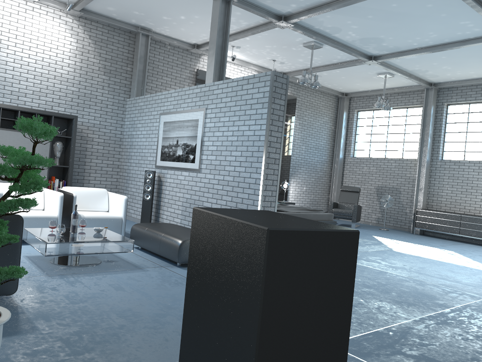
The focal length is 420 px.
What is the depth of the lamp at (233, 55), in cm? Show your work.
Opposite edges: (233, 45), (233, 61)
Real size ~ 35.3 cm
Size in pixels = 61 - 45 = 16 px
Depth = focal length * real size / size in pixels = 420 * 35.3 / 16 = 926.6 cm
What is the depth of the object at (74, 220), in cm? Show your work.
Opposite edges: (76, 204), (73, 233)
Real size ~ 32.4 cm
Size in pixels = sqrt((76 - 73)**2 + (233 - 204)**2) = 29 px
Depth = focal length * real size / size in pixels = 420 * 32.4 / 29 = 469.2 cm
